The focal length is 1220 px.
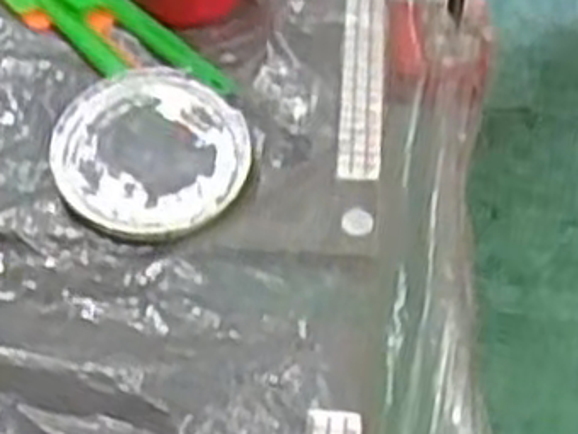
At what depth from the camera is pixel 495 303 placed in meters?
1.875

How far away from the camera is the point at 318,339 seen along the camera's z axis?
2.461ft

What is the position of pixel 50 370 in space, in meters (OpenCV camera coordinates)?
(-0.144, 0.092, 0.724)

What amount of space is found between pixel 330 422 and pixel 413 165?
23.3cm

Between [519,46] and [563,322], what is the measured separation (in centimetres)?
66.6

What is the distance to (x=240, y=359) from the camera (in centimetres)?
73.2

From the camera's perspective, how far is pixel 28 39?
0.932m

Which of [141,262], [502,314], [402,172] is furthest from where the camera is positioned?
[502,314]

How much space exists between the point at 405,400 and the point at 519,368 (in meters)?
1.071

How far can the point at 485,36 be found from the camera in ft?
3.129

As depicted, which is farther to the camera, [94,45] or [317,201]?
[94,45]

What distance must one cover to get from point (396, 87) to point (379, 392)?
27.5 cm

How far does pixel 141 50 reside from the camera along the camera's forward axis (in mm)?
925

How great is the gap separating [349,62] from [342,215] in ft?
0.480

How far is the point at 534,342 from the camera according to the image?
1833mm

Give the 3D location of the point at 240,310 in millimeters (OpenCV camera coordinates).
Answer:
(-30, 58, 757)

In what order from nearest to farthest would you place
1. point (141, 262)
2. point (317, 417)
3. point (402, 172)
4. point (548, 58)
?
point (317, 417), point (141, 262), point (402, 172), point (548, 58)

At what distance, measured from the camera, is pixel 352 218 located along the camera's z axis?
2.700ft

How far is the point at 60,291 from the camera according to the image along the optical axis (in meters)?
0.778

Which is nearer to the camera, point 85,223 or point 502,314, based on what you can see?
point 85,223

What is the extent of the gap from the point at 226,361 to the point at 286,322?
48 mm

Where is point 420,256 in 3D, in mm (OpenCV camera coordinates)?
(87, 26, 815)

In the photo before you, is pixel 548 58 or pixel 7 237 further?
pixel 548 58
